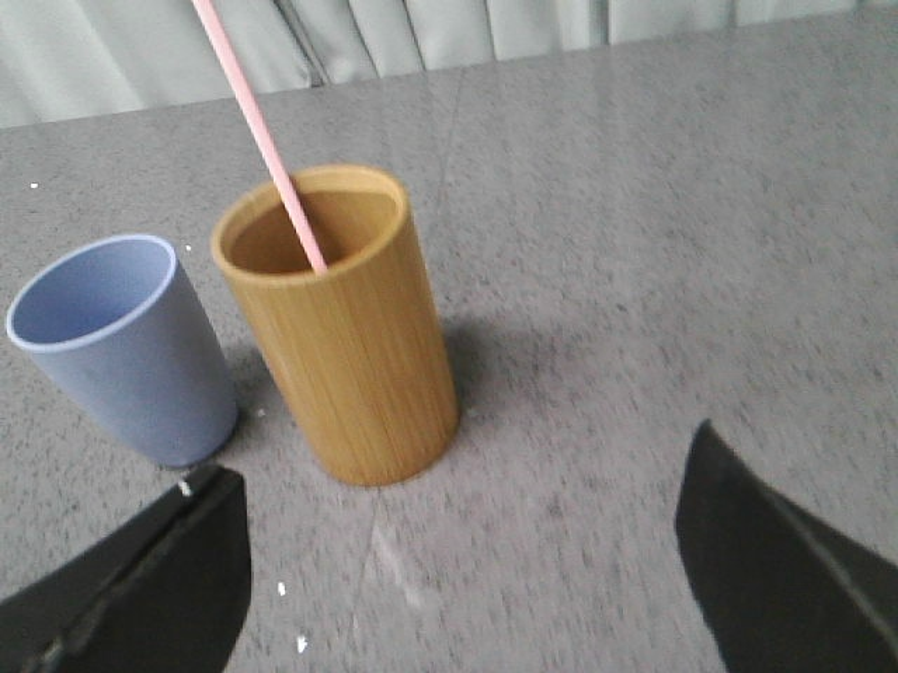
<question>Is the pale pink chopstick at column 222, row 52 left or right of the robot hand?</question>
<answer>Left for the pale pink chopstick at column 222, row 52.</answer>
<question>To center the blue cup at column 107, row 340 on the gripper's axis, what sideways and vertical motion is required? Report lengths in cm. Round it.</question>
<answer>Move the gripper 15cm to the left and 4cm down.</answer>
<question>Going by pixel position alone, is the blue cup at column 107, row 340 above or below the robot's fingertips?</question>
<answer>In the picture, the blue cup at column 107, row 340 is above the robot's fingertips.</answer>
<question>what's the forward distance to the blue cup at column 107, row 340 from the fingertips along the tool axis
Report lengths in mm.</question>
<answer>Something like 174mm.</answer>
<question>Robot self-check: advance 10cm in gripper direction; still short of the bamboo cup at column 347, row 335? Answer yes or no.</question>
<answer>Yes.</answer>
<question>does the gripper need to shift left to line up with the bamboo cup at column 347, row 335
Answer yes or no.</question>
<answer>Yes.</answer>
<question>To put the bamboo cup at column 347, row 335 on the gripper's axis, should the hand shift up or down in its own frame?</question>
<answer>It's down in the gripper's frame.</answer>
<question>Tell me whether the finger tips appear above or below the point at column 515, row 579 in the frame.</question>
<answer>The finger tips appear above the point at column 515, row 579 in the frame.</answer>
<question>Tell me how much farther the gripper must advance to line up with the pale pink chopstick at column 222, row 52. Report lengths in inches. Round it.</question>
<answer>It's 8in.</answer>
